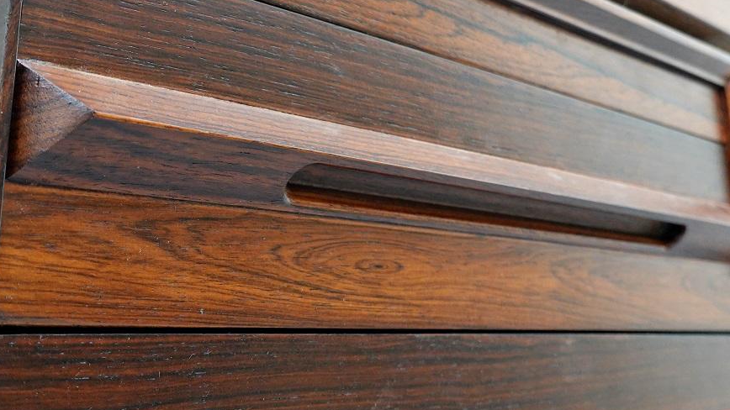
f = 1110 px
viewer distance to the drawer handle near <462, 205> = 18.6 inches.
